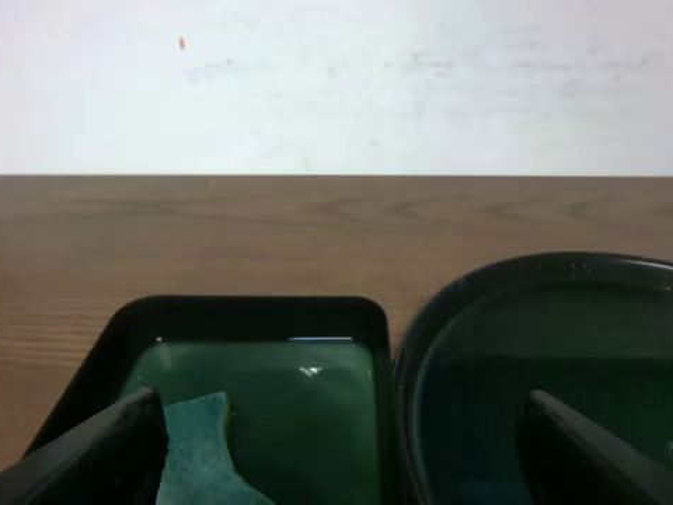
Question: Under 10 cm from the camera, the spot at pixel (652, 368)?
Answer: No

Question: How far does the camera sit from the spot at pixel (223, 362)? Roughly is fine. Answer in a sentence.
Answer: The z-distance from the camera to the spot at pixel (223, 362) is 32 cm.

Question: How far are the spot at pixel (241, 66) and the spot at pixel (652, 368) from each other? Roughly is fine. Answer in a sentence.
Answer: Taking depth into account, the spot at pixel (241, 66) and the spot at pixel (652, 368) are 49 cm apart.

